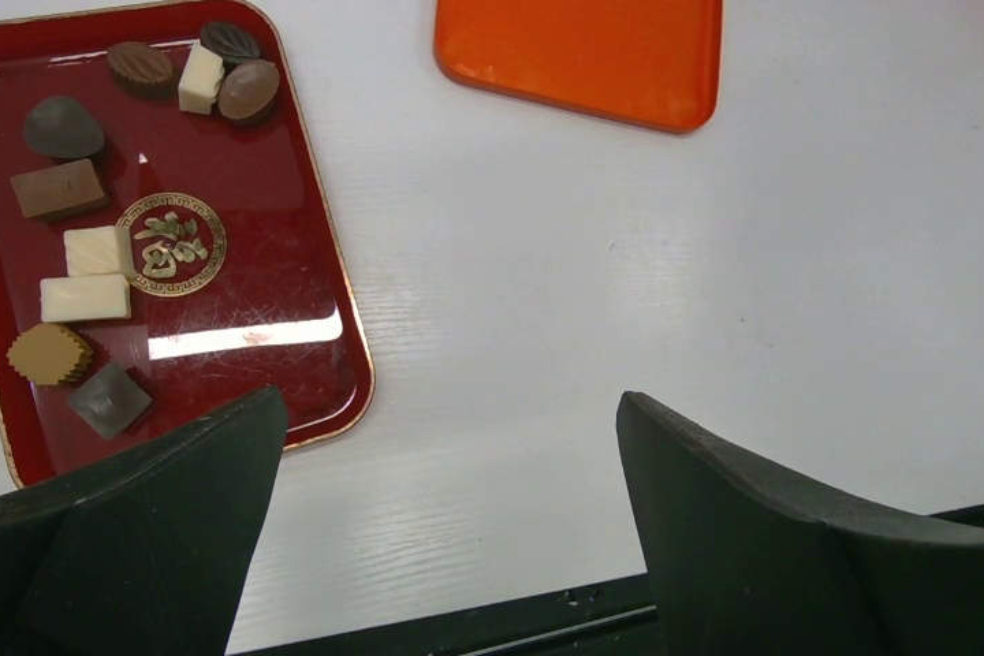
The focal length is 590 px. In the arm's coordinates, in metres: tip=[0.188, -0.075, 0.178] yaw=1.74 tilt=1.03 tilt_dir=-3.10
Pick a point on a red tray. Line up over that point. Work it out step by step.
Red tray: pixel (264, 328)
Going straight down, the gripper lands at: (397, 405)
Offset right in the picture: about -0.070 m
Offset up in the picture: about 0.040 m
Picture right, in the arm's axes = (cos(yaw), sin(yaw)) = (cos(1.74), sin(1.74)) = (-0.168, 0.986)
Picture up, in the arm's axes = (-sin(yaw), cos(yaw)) = (-0.986, -0.168)
Move = offset right * picture right + offset up * picture up = -0.070 * (-0.168, 0.986) + 0.040 * (-0.986, -0.168) = (-0.028, -0.076) m
New position = tip + move = (0.188, -0.075) + (-0.028, -0.076) = (0.160, -0.151) m
Distance to move = sqrt((-0.028)^2 + (-0.076)^2) = 0.081 m
Lined up before moving (within 0.02 m)? 0.081 >= 0.02, so no
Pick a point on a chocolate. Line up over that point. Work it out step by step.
Chocolate: pixel (63, 133)
Going straight down, the gripper lands at: (397, 405)
Offset right in the picture: about -0.165 m
Offset up in the picture: about 0.129 m
Picture right, in the arm's axes = (cos(yaw), sin(yaw)) = (cos(1.74), sin(1.74)) = (-0.168, 0.986)
Picture up, in the arm's axes = (-sin(yaw), cos(yaw)) = (-0.986, -0.168)
Move = offset right * picture right + offset up * picture up = -0.165 * (-0.168, 0.986) + 0.129 * (-0.986, -0.168) = (-0.099, -0.184) m
New position = tip + move = (0.188, -0.075) + (-0.099, -0.184) = (0.089, -0.259) m
Distance to move = sqrt((-0.099)^2 + (-0.184)^2) = 0.209 m
Lined up before moving (within 0.02 m)? 0.209 >= 0.02, so no
